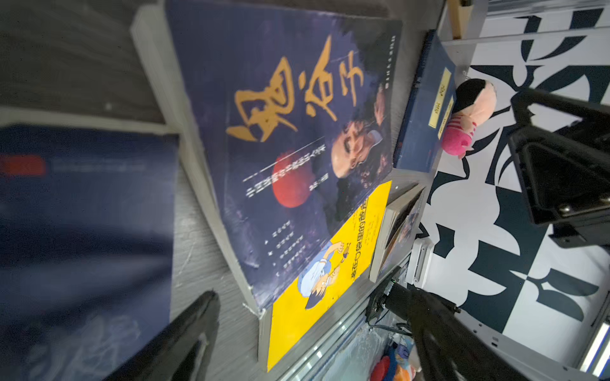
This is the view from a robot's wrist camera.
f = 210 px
If pixel rows were numbered from the bottom of the photo upward, which of the navy book seen at <433, 90> or the yellow book seen at <342, 261> would sit on a lower-numbered row?
1) the navy book
2) the yellow book

2

Which has less clearance from the photo's bottom edge, the navy book seen at <433, 90> or the yellow book seen at <342, 261>?
1) the yellow book
2) the navy book

1

Is the gripper's horizontal pixel coordinate larger or smaller than the navy book seen at <433, 90>'s, when x is measured from the right edge of the camera image?
1) smaller
2) larger

2

